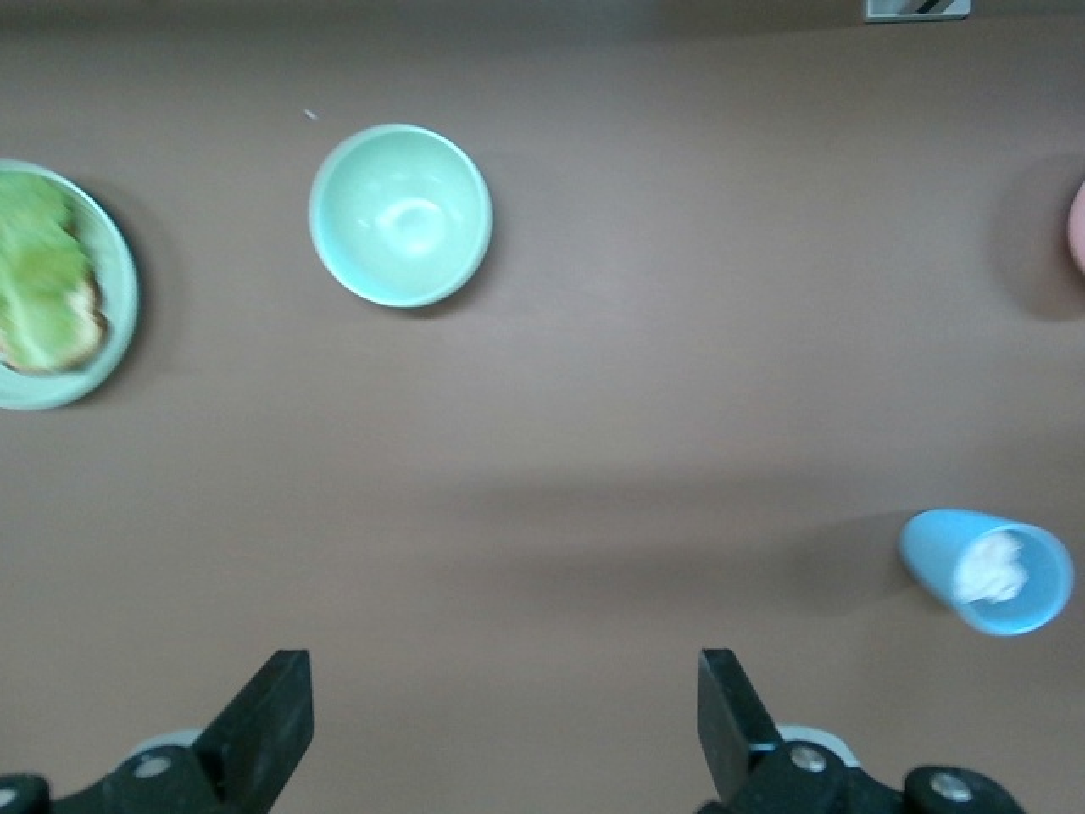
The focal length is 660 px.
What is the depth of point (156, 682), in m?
0.590
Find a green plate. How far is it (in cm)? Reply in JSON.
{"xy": [24, 390], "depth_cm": 55.7}
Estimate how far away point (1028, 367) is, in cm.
54.3
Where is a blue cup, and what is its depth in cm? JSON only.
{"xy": [1004, 572], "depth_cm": 49.4}
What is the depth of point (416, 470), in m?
0.566
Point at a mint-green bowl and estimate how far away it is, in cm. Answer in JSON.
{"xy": [400, 211], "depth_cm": 53.6}
